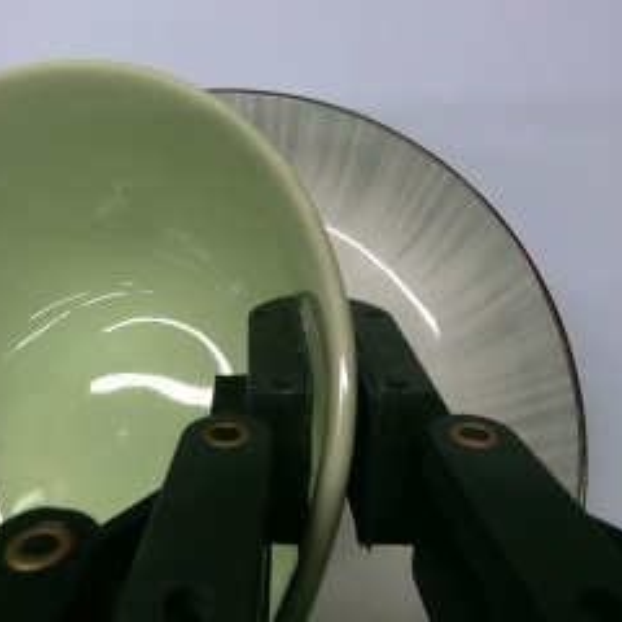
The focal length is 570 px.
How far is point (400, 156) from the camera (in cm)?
14.7
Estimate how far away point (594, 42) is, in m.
0.189
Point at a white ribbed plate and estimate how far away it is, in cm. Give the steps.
Position in the image: (436, 265)
Edges: (280, 93), (585, 436)
Size in the image = √((585 − 280)² + (436 − 93)²) = 459 px
Actual size ≈ 11.4 cm
Depth = focal length × actual size ÷ size in the image = 570 × 11.4 ÷ 459 = 14.2 cm
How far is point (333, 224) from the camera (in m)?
0.160
